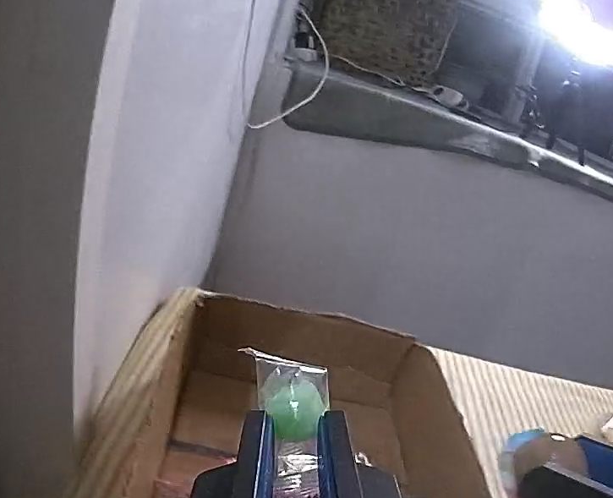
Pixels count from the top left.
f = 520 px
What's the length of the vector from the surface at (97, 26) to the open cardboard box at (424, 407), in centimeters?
28.6 centimeters
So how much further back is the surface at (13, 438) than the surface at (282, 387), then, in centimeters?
10.4 centimeters
